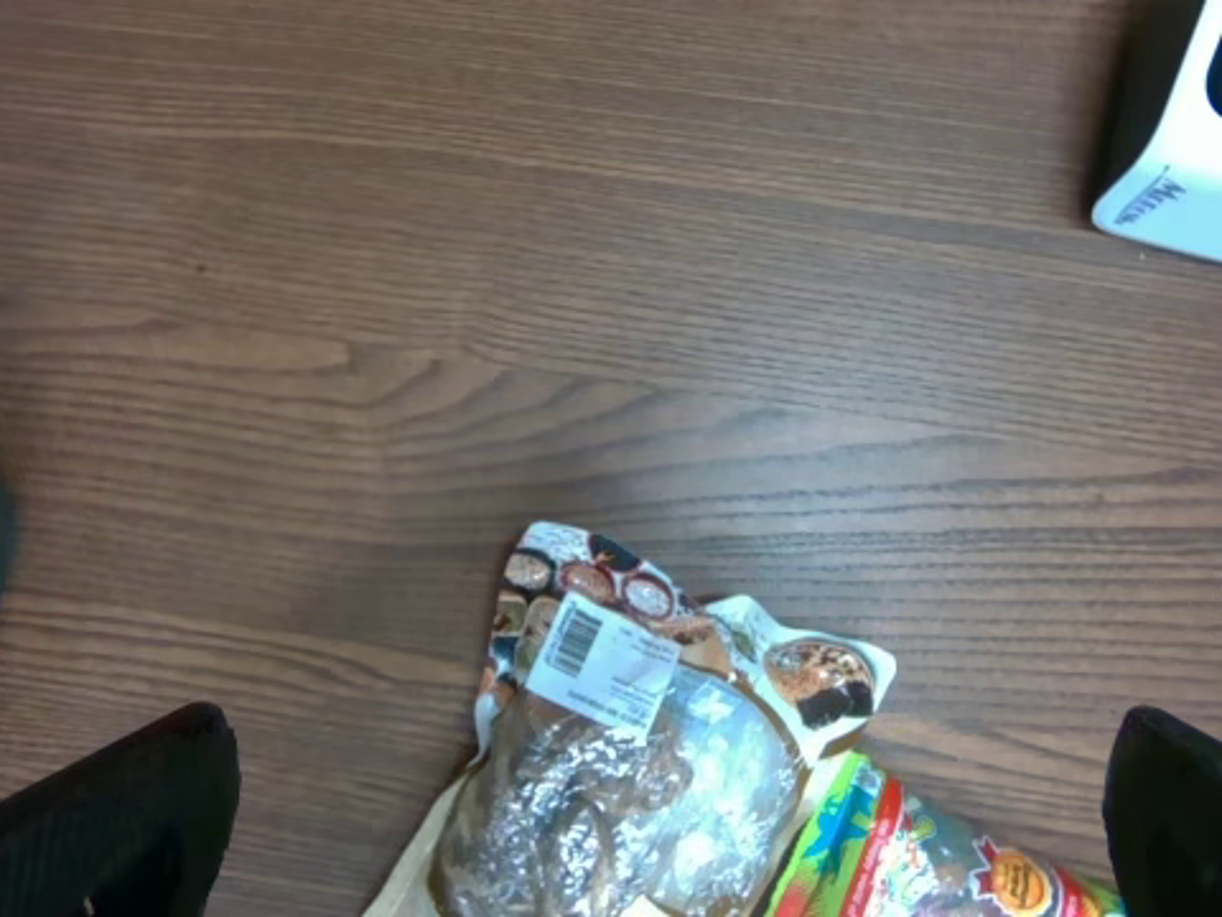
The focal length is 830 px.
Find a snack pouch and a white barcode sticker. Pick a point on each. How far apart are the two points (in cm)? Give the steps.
Snack pouch: pixel (675, 711), depth ≈ 30.3 cm
White barcode sticker: pixel (602, 671), depth ≈ 30.5 cm
Difference in the image plane ≈ 3.1 cm
Depth difference = 30.5 − 30.3 = 0.2 cm
Straight-line distance = √(difference in the image plane² + depth difference²) = √(3.1² + 0.2²) = 3.1 cm
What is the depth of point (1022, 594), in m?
0.345
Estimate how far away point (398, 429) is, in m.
0.348
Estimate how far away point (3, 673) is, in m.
0.337
